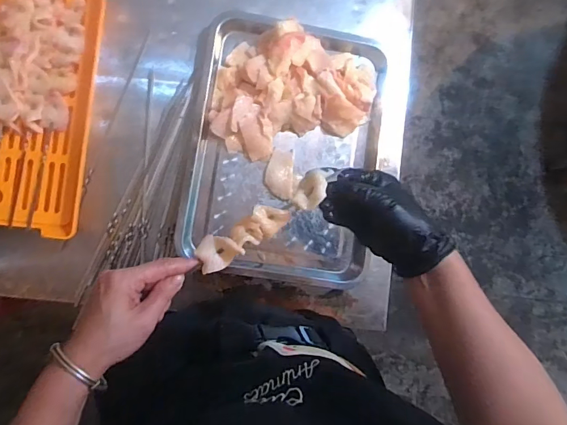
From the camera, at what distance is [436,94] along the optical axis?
4.885ft

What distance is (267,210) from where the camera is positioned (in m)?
0.416

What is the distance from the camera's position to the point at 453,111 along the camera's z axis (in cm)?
149.8

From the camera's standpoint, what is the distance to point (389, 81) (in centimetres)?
61.4

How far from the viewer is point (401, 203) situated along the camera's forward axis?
41.8 centimetres

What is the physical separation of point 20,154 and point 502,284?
151.4 cm

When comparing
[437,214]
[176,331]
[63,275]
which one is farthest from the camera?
[437,214]

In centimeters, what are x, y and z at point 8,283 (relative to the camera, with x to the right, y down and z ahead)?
(-34.6, 8.9, 52.2)

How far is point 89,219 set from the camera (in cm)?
53.8

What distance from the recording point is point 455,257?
0.409 meters

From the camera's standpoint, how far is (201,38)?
1.870ft

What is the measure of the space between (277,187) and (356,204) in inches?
7.19

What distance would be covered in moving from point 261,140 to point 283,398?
34.2 cm

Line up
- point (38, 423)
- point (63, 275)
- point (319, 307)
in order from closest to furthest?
point (38, 423)
point (63, 275)
point (319, 307)

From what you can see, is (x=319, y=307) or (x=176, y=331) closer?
(x=176, y=331)

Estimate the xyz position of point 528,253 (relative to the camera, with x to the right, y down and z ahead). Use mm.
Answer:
(860, 141, 1539)

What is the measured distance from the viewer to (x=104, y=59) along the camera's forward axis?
55.0 cm

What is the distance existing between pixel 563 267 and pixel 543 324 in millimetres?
213

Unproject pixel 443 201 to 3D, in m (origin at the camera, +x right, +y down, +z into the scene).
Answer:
(0.544, -0.040, 1.479)

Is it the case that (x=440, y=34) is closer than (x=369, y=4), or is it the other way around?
(x=369, y=4)

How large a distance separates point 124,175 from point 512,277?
142.7 centimetres

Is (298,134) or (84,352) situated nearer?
(84,352)

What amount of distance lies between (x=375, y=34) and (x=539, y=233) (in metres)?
1.254
